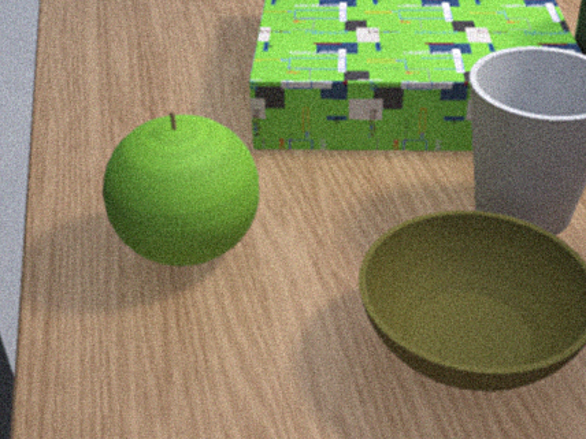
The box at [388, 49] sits 520mm from the camera.
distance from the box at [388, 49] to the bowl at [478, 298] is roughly 186mm
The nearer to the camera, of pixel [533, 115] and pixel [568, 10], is pixel [533, 115].
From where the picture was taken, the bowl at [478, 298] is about 407mm away.
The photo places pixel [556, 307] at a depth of 386mm.
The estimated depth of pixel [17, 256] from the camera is 1794mm.
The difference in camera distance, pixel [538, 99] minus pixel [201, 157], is 62mm.
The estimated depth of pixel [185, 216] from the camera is 392mm.
